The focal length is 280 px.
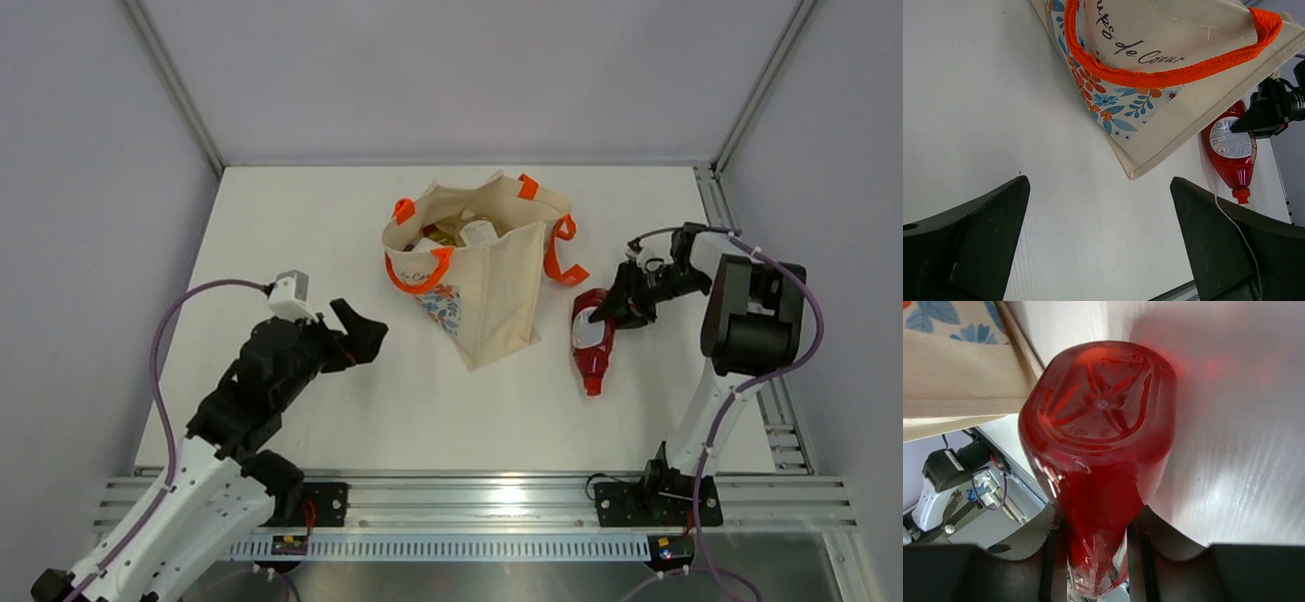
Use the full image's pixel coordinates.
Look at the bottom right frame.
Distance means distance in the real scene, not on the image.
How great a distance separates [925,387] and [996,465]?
51.7cm

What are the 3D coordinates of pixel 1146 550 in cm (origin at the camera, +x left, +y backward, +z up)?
(-0.5, -3.3, -1.2)

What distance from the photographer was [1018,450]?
1.537ft

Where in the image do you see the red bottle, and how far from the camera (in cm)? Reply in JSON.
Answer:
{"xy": [1100, 427], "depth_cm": 9.1}

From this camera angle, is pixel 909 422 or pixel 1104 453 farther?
pixel 909 422

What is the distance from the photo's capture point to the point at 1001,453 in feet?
2.019

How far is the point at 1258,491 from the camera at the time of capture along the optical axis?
5.02 inches

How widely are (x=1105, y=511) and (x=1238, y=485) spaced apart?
3.07 inches

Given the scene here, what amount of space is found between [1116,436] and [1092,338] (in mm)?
87

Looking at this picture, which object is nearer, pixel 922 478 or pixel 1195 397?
pixel 1195 397

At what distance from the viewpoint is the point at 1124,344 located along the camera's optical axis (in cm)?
11.4

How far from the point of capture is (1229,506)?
14.9 cm

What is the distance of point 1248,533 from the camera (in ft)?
0.493

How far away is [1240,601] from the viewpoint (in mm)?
30

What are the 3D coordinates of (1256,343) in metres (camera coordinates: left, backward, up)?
(-0.050, -0.092, 0.036)

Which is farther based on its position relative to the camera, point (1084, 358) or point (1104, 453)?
point (1084, 358)

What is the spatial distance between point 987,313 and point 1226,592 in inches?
7.83

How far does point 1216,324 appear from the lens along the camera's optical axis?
0.098 metres
